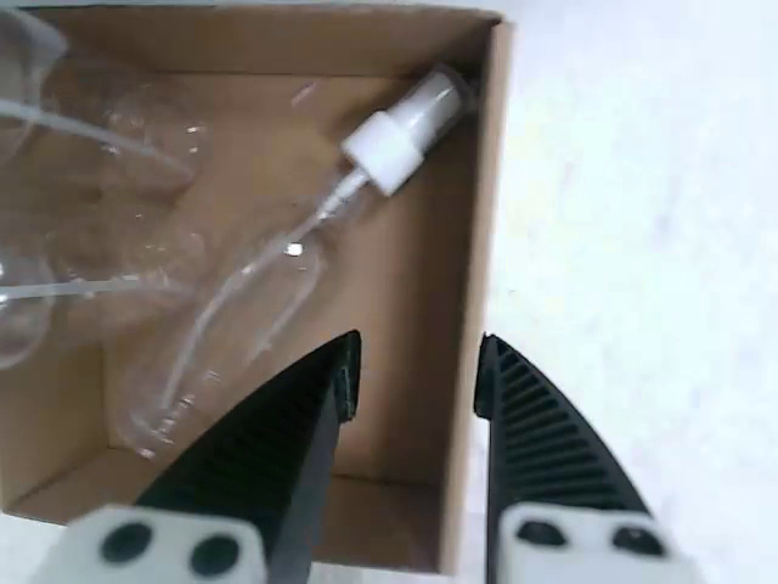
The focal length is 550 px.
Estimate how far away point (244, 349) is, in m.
0.223
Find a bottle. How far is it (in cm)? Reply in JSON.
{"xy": [174, 392], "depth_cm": 22.9}
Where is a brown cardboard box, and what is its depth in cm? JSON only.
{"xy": [415, 260], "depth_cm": 21.1}
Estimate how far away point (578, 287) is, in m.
0.197
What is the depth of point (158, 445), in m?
0.233
